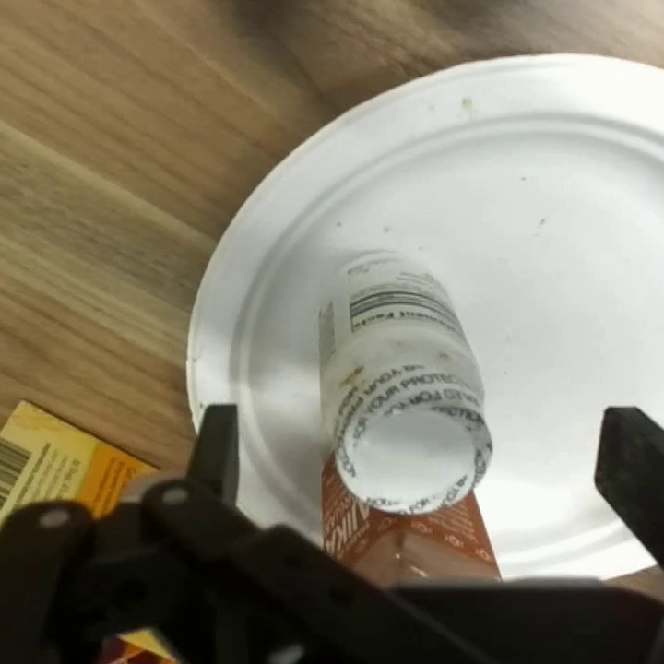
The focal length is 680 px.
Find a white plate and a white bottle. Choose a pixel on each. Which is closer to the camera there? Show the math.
White plate: pixel (604, 204), depth ≈ 22.2 cm
White bottle: pixel (407, 434), depth ≈ 16.7 cm
Depths: 16.7 < 22.2
Closer to the camera: white bottle
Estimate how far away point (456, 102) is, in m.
0.191
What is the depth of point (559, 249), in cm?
23.1
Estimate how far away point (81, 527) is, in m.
0.105
